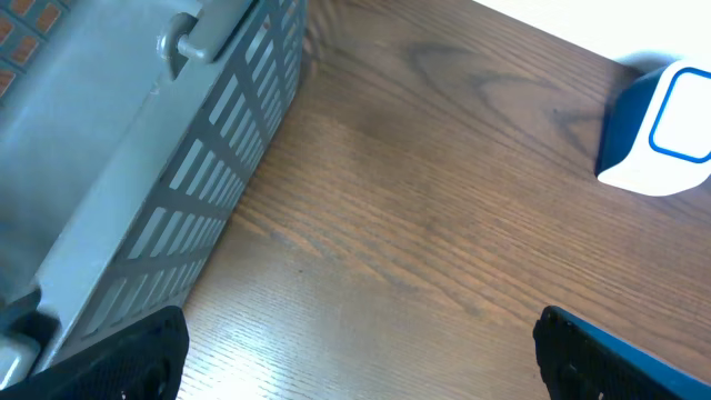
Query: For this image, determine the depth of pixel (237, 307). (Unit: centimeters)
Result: about 36 cm
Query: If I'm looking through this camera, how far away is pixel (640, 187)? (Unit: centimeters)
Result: about 40 cm
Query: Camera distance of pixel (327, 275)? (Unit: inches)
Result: about 15 in
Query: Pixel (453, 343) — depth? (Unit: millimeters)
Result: about 379 mm
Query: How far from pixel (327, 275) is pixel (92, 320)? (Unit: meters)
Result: about 0.24 m
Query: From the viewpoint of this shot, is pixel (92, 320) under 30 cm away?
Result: yes
